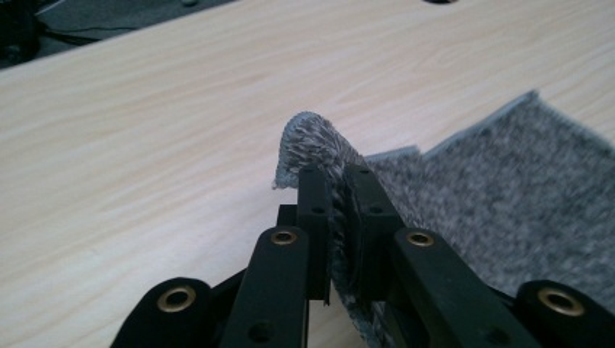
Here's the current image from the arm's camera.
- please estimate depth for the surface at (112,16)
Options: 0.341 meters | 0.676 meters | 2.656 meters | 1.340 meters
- 1.340 meters
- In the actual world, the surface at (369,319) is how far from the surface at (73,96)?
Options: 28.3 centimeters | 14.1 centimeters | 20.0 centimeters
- 28.3 centimeters
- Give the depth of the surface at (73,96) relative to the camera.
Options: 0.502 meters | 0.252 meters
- 0.252 meters
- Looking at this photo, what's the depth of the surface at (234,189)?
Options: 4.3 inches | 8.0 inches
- 8.0 inches
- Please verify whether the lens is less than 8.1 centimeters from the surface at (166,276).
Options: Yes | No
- No
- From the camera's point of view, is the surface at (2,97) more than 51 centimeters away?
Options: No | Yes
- No
